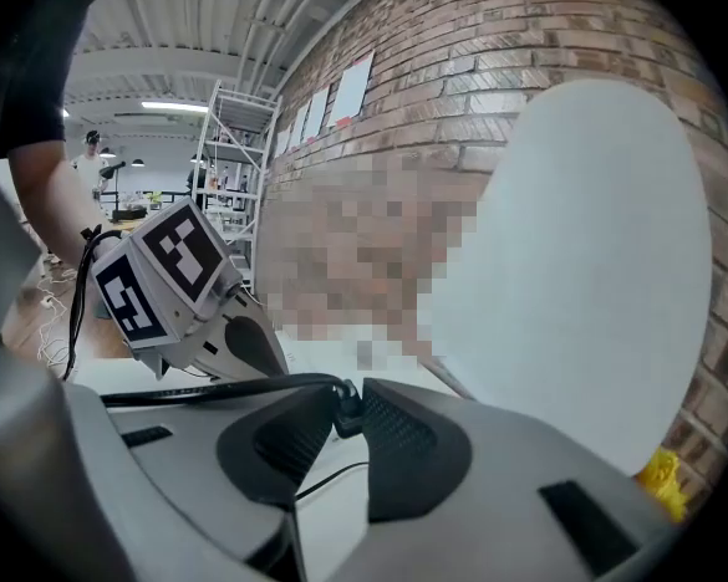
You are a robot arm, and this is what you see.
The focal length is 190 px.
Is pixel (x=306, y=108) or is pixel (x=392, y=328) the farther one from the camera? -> pixel (x=306, y=108)
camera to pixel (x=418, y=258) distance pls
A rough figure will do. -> about 15 in
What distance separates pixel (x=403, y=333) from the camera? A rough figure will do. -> about 16 in
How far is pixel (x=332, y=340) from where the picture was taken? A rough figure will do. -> about 15 in
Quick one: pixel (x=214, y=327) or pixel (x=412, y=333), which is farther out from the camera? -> pixel (x=412, y=333)
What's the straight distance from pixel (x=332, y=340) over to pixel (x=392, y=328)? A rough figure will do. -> about 6 in
